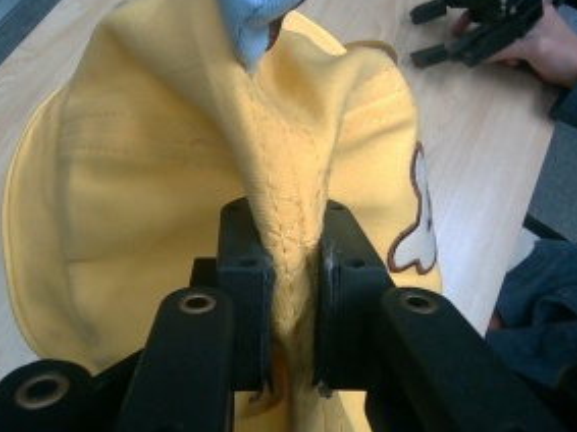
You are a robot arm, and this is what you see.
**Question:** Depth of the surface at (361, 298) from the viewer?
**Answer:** 82 mm

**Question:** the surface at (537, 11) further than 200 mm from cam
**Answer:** yes

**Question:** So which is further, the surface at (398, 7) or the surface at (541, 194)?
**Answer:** the surface at (541, 194)

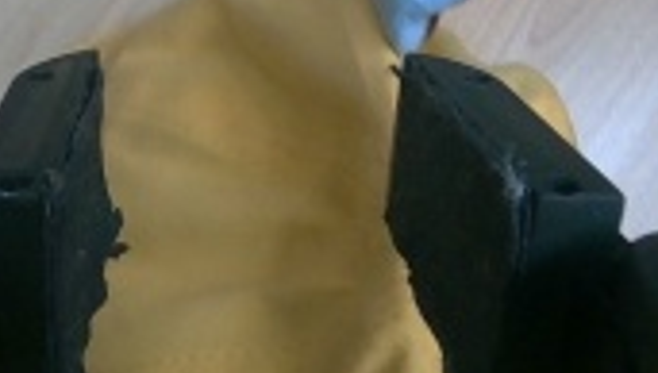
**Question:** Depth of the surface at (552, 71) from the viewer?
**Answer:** 307 mm

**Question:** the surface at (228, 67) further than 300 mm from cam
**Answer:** no

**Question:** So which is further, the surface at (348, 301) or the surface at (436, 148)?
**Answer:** the surface at (348, 301)

